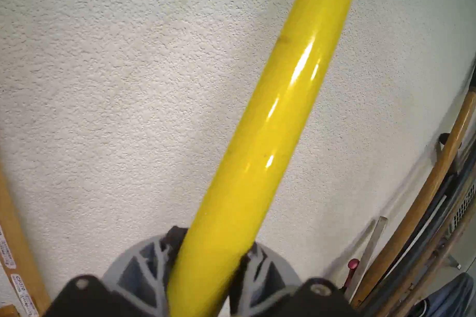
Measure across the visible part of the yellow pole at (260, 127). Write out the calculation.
True span ≈ 2.7 cm
Opposite edges: (241, 119), (296, 144)
Apparent span = √((296 - 241)² + (144 - 119)²) = 60 px
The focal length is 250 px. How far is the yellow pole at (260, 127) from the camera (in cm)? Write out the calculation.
Depth = focal length × true span / apparent span = 250 × 2.7 / 60 = 11.2 cm
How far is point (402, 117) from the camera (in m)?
0.44
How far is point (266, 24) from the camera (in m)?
0.27
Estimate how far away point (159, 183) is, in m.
0.30
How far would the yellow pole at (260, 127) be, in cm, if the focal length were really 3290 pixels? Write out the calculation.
Depth = focal length × true span / apparent span = 3290 × 2.7 / 60 = 148.1 cm
